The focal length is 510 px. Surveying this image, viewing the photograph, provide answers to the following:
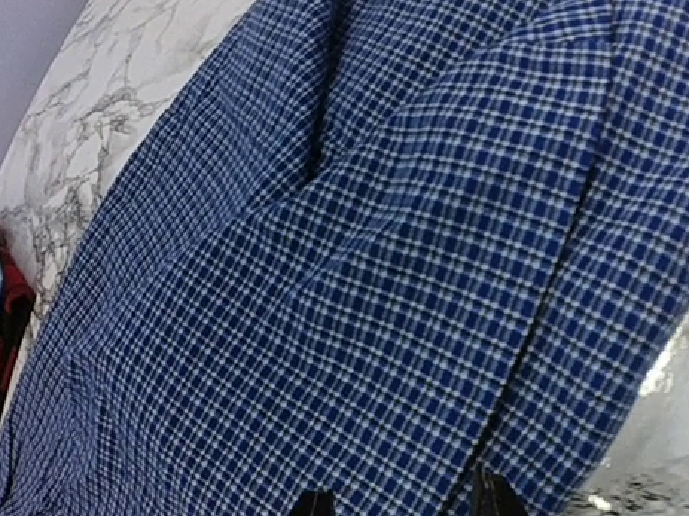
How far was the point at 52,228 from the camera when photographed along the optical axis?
0.367m

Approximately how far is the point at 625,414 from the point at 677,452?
23 mm

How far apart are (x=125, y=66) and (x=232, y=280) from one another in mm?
302

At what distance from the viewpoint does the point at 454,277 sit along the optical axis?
151 millimetres

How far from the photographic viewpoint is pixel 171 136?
281mm

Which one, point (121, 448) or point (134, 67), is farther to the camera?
point (134, 67)

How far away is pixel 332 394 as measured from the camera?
16.2cm

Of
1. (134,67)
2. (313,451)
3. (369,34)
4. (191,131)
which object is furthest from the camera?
(134,67)

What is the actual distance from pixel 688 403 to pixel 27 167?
1.847 feet

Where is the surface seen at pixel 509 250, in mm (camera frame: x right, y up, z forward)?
(48, 2, 143)

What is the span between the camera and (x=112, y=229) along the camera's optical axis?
28.4cm

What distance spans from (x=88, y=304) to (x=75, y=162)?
16.2 centimetres

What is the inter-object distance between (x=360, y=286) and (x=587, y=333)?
71mm

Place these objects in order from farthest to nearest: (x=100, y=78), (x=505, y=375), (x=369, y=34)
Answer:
1. (x=100, y=78)
2. (x=369, y=34)
3. (x=505, y=375)

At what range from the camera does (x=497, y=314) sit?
141 millimetres

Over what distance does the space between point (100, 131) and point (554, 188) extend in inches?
14.01

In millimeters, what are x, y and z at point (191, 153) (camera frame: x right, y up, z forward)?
(-83, 56, 266)

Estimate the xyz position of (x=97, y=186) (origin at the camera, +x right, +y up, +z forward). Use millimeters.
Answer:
(-180, 51, 341)

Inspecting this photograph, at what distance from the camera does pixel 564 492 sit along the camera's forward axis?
12.0cm

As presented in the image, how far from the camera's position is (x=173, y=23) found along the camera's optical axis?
0.368 metres

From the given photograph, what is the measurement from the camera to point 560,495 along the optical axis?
0.395 ft

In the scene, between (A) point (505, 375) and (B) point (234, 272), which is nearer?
(A) point (505, 375)
